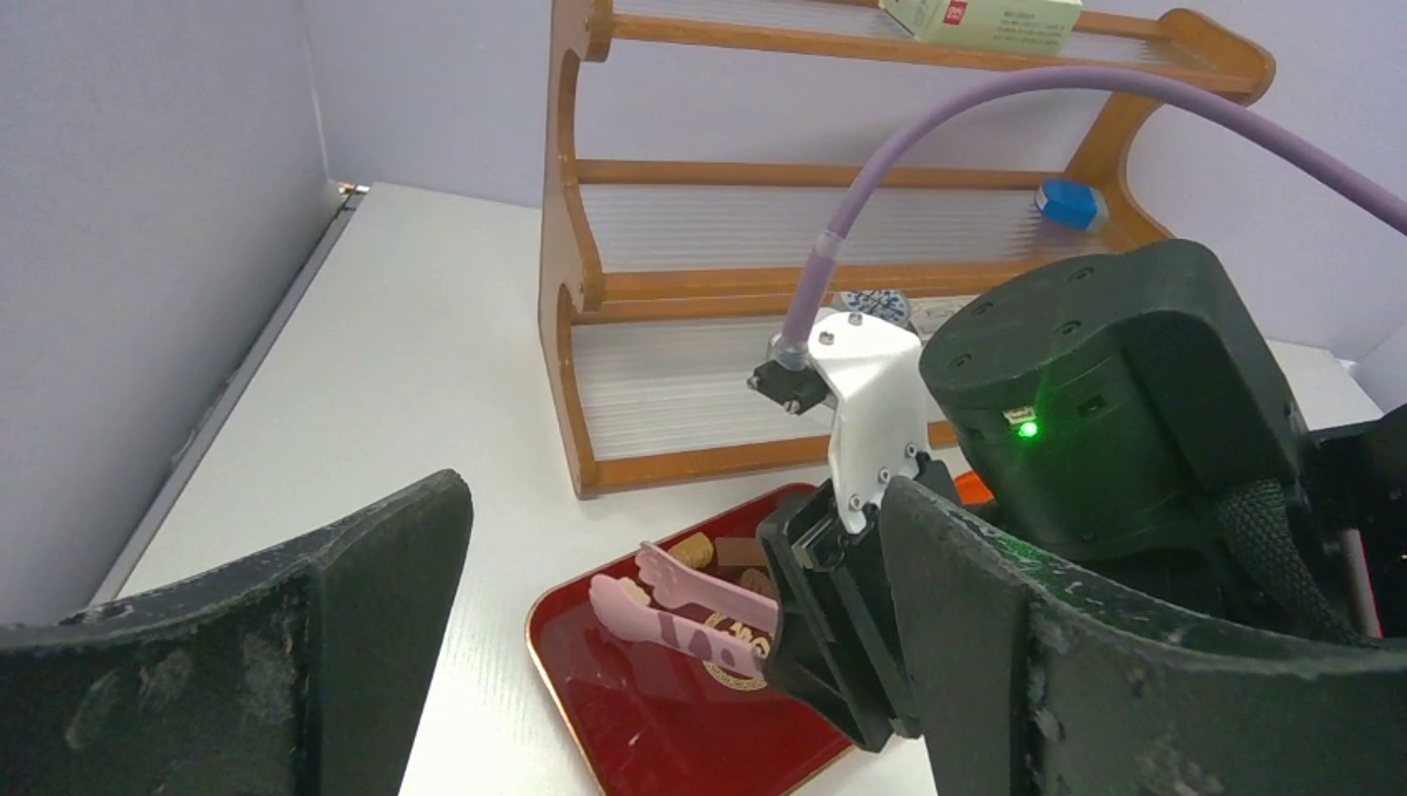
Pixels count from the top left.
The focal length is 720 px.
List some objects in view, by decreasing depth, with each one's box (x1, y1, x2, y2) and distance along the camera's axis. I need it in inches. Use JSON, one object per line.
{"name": "blue sponge", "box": [1035, 179, 1108, 232], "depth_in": 23.4}
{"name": "wooden shelf rack", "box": [539, 0, 1274, 496], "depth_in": 17.5}
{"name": "pink tongs", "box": [589, 542, 778, 678], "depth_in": 16.7}
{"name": "red tray", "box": [528, 484, 851, 796], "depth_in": 16.3}

